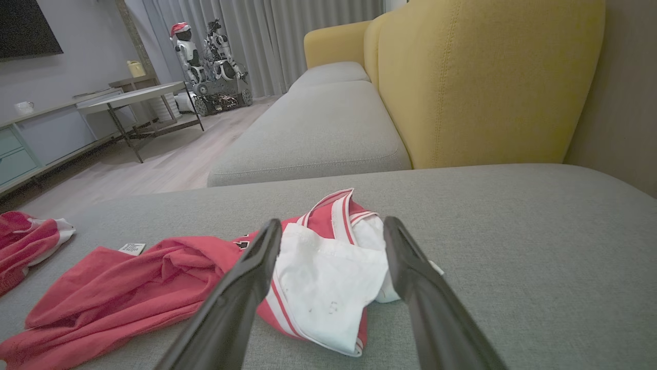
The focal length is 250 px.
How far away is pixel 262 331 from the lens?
9.06 inches

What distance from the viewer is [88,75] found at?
2364 mm

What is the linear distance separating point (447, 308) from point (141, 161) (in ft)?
7.795

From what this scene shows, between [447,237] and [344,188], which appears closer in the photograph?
[447,237]

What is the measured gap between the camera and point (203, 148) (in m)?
1.986

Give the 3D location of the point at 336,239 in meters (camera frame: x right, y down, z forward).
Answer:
(0.009, 0.038, 0.289)

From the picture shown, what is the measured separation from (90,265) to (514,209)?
54.1 centimetres

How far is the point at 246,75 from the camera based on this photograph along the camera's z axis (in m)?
3.193

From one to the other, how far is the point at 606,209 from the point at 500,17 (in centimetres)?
33.7

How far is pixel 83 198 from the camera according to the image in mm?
1533

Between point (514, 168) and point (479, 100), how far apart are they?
0.476 ft

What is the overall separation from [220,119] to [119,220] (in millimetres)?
2643

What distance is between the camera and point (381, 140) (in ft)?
2.204

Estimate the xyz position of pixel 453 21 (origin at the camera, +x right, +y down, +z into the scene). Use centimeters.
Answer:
(21.9, -32.2, 43.0)

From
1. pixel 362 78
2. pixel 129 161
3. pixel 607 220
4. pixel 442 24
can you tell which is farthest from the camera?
pixel 129 161

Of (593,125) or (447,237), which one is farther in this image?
(593,125)

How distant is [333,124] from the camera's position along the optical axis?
76.4 cm

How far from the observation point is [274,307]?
0.221m

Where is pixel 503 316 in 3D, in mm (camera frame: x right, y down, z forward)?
(149, 94, 210)

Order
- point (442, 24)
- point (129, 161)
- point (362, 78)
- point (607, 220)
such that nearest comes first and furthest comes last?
point (607, 220) < point (442, 24) < point (362, 78) < point (129, 161)

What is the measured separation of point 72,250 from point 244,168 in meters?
0.374

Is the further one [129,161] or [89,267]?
[129,161]

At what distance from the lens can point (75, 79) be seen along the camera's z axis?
2.241 m
